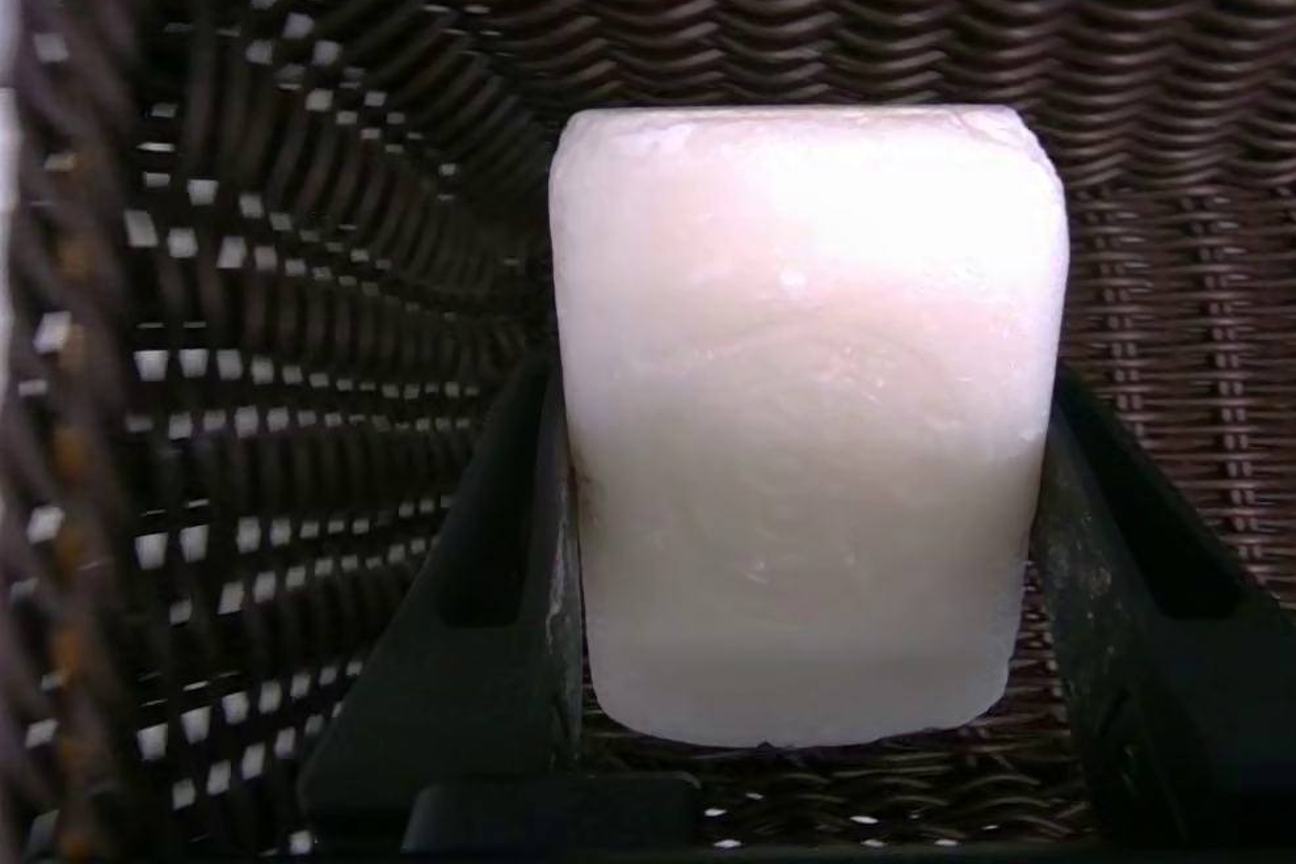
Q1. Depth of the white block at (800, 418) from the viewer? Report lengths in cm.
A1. Depth: 10.4 cm.

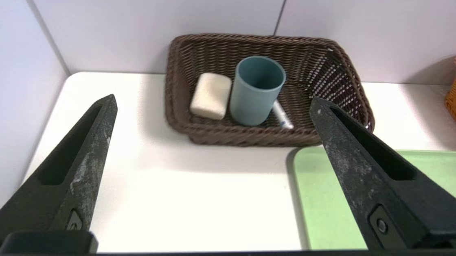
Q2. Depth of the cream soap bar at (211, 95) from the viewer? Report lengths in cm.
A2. Depth: 46.2 cm.

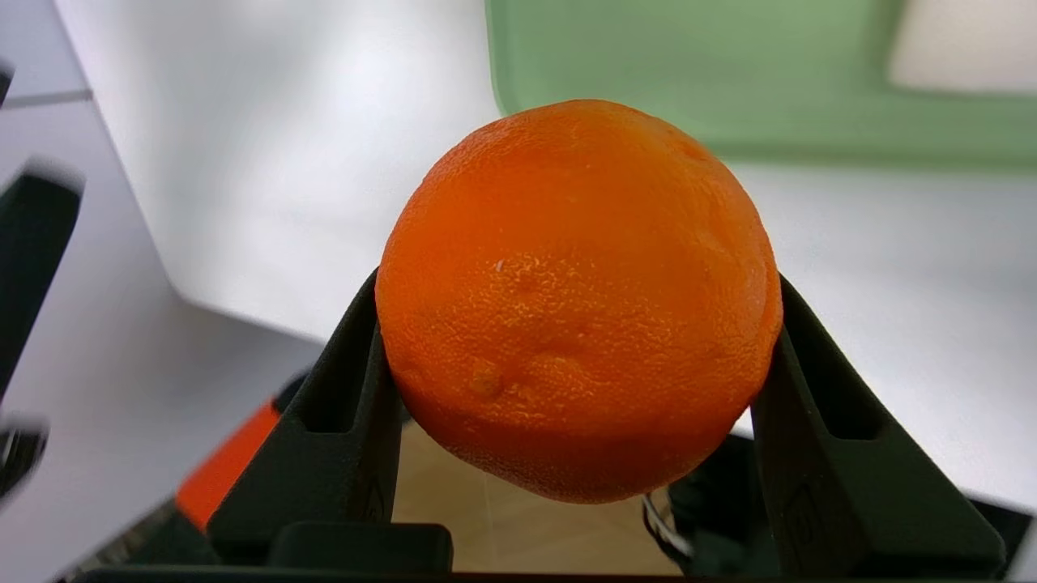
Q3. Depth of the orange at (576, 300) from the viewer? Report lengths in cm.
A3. Depth: 6.9 cm.

